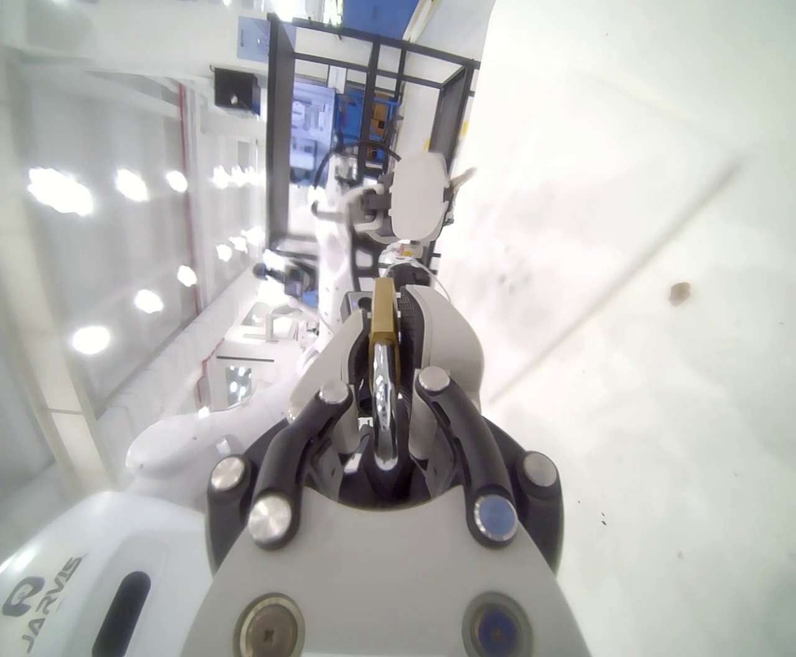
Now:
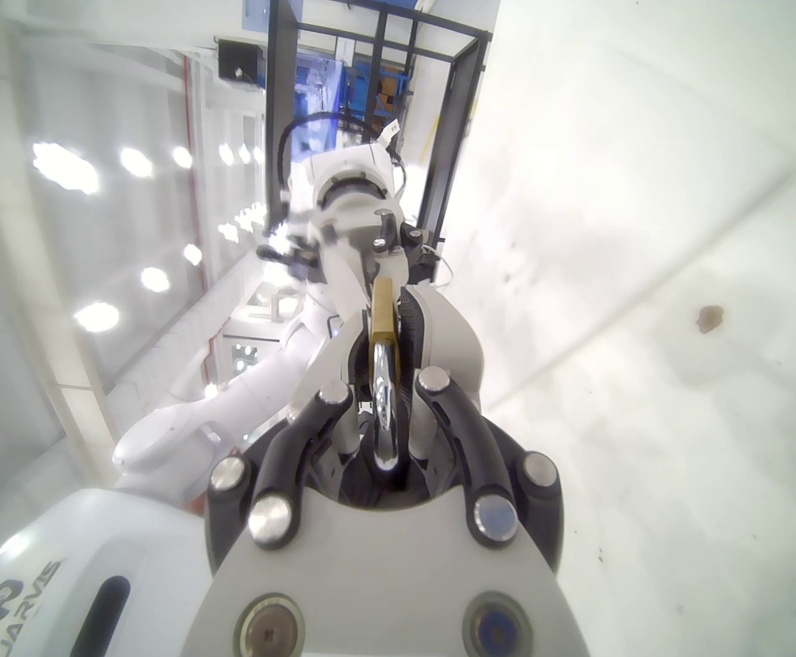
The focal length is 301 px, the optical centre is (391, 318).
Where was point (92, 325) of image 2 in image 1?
[85, 347]
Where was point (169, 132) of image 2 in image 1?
[164, 157]
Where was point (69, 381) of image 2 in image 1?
[60, 405]
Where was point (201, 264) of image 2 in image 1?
[195, 286]
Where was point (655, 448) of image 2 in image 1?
[643, 410]
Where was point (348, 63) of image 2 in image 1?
[340, 90]
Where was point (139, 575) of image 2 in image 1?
[159, 570]
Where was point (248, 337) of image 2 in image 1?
[242, 358]
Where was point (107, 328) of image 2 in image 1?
[99, 350]
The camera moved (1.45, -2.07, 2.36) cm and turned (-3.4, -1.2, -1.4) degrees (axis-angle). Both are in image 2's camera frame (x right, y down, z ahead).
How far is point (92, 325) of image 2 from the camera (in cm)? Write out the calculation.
In image 1: (85, 347)
Lens distortion: too large to triangulate
Depth by eye ≈ 320.3 cm
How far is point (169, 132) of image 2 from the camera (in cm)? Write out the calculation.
In image 1: (164, 157)
Lens distortion: too large to triangulate
Depth by eye ≈ 382.7 cm
